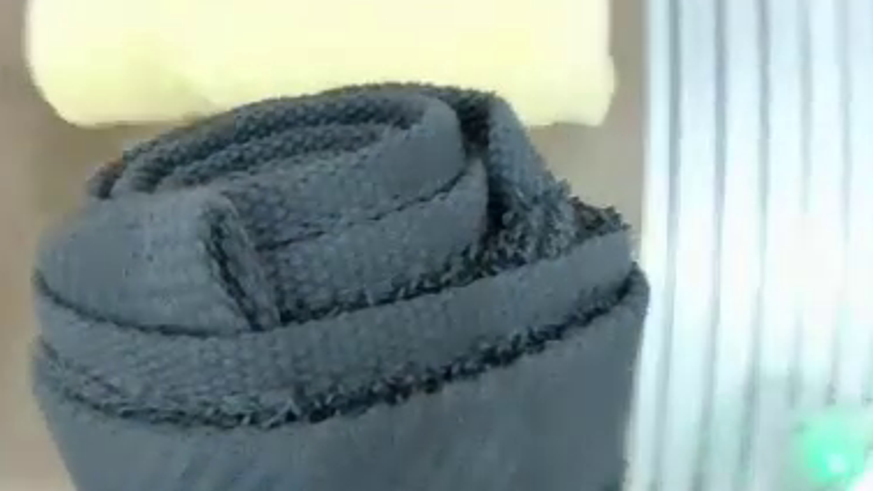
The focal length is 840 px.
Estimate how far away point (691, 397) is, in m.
0.494
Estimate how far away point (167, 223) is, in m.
0.074
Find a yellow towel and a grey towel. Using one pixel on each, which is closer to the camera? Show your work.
Yellow towel: pixel (156, 24), depth ~ 28.5 cm
Grey towel: pixel (336, 353), depth ~ 7.4 cm
Compare the depths: 7.4 < 28.5
Closer to the camera: grey towel
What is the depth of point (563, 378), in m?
0.081
